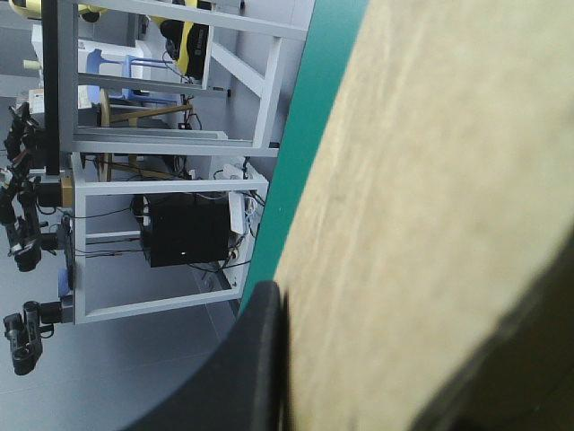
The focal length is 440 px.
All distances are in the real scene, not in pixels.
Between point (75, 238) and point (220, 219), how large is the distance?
87.8 centimetres

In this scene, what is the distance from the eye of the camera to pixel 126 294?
3.034m

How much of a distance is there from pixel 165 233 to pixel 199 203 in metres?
0.273

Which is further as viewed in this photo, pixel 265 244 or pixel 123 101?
pixel 123 101

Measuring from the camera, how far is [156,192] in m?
2.563

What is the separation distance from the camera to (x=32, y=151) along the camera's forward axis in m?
2.411

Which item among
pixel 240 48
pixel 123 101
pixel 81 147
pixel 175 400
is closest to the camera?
pixel 175 400

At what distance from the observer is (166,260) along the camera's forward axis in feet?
9.128

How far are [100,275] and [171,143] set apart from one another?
3.469 ft

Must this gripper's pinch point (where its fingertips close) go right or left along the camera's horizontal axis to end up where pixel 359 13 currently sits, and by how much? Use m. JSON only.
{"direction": "right", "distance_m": 0.066}

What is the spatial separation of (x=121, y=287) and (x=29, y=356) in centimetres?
67.0

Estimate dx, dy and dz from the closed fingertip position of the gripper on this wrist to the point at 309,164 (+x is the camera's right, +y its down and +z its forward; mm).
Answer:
(26, -62, 353)

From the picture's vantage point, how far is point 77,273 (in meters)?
2.421

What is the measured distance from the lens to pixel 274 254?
1.784ft

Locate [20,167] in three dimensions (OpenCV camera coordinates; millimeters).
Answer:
(-1311, -130, 2232)

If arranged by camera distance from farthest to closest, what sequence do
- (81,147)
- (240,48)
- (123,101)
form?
(123,101)
(240,48)
(81,147)

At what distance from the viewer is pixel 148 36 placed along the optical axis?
17.505ft

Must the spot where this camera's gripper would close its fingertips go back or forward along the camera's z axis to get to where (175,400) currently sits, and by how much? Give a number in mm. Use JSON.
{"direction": "back", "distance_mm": 53}

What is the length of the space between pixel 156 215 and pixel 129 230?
1.429ft

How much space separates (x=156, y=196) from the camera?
271.2 centimetres

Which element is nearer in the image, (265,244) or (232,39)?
(265,244)

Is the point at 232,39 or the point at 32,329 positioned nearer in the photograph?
the point at 32,329

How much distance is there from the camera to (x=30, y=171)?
232.8cm

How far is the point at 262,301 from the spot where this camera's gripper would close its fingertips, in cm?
2.2

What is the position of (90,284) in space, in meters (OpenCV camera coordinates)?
(-1.272, 0.597, 2.939)

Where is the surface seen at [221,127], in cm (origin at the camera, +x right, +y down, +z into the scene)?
(-52.8, -55.2, 373.5)
